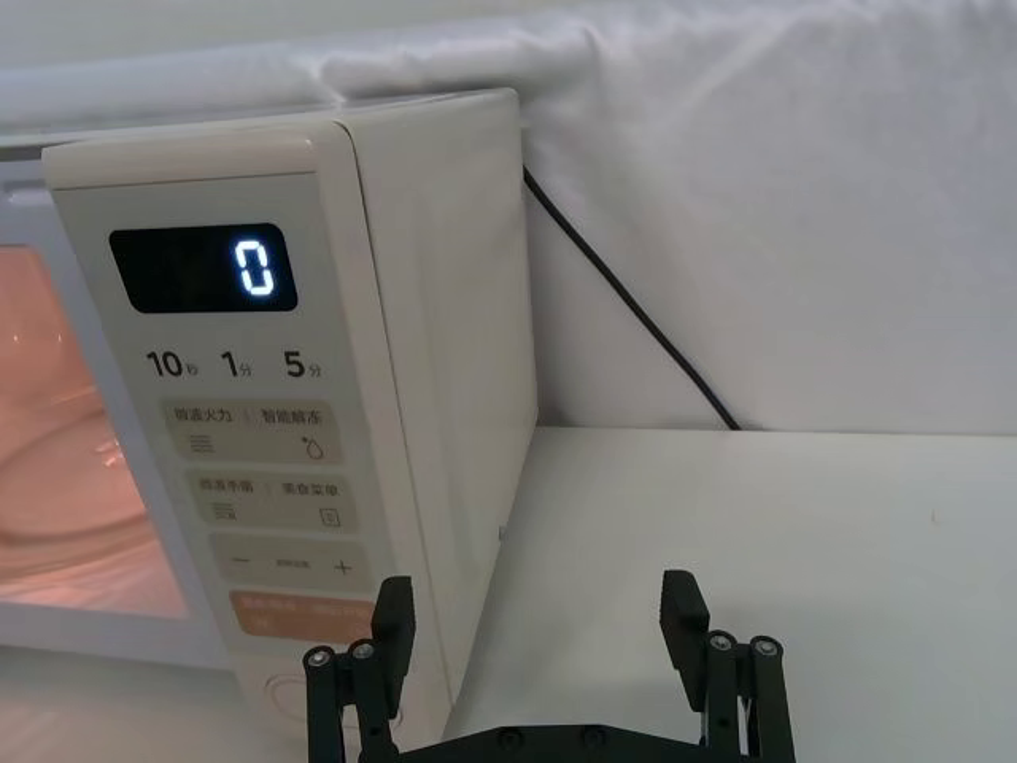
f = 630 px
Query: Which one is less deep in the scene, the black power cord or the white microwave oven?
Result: the white microwave oven
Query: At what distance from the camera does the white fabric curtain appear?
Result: about 407 millimeters
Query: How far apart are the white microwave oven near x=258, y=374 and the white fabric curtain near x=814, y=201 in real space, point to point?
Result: about 372 millimeters
